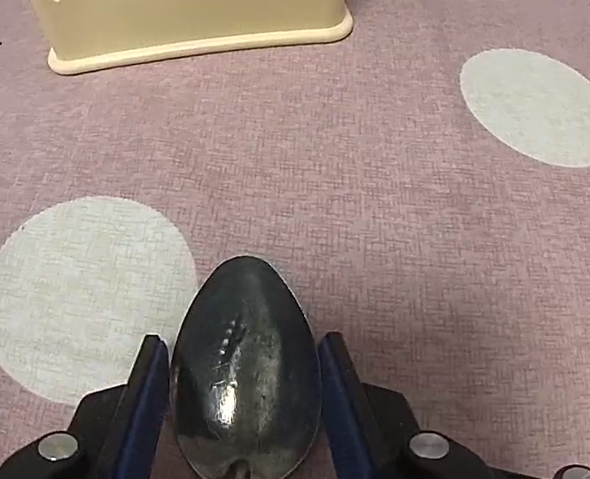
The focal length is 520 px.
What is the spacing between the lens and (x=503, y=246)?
5.88 inches

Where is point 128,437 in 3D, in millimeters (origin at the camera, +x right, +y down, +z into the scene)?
(-28, 34, 81)

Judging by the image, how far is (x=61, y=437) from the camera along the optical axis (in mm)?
76

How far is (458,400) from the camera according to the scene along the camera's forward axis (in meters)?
0.124

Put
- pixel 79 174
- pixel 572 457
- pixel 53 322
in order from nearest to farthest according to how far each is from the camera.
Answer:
pixel 572 457
pixel 53 322
pixel 79 174

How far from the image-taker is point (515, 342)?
0.435 ft

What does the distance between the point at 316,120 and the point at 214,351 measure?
0.097m

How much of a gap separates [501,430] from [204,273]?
0.301ft

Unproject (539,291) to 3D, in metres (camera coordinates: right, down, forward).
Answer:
(0.072, 0.016, 0.141)

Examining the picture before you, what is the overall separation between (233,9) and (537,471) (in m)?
0.187

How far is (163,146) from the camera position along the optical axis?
17.2cm

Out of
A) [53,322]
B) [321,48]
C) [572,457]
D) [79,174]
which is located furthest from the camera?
[321,48]

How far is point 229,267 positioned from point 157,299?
0.030 m

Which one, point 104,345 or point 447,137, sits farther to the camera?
point 447,137

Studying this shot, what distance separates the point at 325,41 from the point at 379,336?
0.418 ft

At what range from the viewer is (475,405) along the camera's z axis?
0.405ft

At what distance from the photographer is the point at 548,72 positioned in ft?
0.645

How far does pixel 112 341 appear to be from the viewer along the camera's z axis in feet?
0.436

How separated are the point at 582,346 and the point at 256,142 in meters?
0.123

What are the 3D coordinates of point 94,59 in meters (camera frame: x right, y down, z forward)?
(-0.082, -0.075, 0.194)

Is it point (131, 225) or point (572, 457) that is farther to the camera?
point (131, 225)

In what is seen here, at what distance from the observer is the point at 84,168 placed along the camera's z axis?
168 mm

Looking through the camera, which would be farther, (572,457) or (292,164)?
(292,164)
